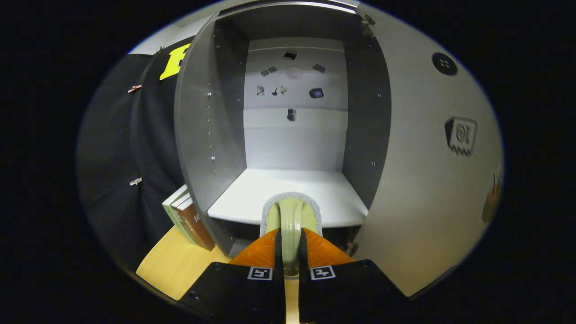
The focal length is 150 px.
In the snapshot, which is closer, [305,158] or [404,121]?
[404,121]

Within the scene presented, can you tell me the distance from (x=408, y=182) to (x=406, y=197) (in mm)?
25

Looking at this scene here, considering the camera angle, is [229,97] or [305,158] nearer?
[229,97]

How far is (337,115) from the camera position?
440mm

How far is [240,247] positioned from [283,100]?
0.55 m

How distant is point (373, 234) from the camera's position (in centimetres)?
22.2

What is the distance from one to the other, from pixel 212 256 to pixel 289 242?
0.53 metres

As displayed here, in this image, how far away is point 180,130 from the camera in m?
0.20

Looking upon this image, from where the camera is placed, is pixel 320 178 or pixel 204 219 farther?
pixel 320 178

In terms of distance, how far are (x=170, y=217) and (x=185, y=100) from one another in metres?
0.46

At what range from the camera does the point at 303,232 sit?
13.2 cm

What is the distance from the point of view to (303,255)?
93mm

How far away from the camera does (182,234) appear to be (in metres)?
0.49

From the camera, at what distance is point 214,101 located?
282mm

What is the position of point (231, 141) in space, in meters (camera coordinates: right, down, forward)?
(-0.174, -0.088, 0.398)

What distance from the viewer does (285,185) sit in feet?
1.35

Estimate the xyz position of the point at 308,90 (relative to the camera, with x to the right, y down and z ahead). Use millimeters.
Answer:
(56, -289, 415)
